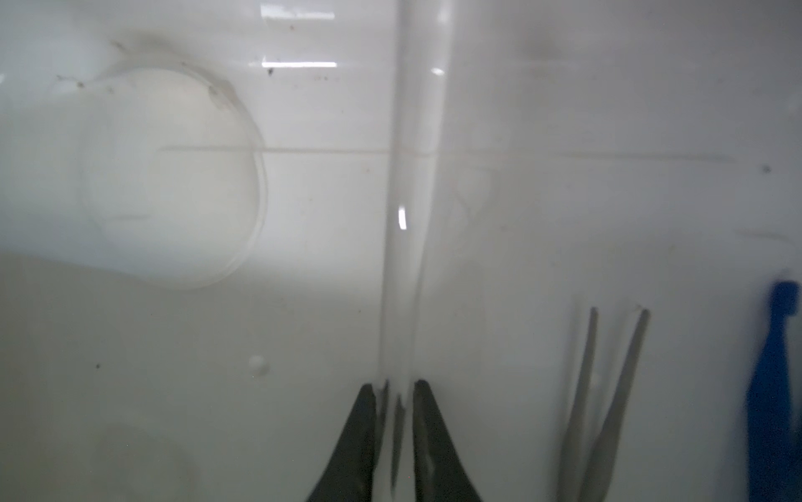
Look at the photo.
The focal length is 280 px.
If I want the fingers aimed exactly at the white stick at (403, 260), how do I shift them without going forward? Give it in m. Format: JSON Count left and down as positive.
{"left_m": -0.01, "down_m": -0.04}
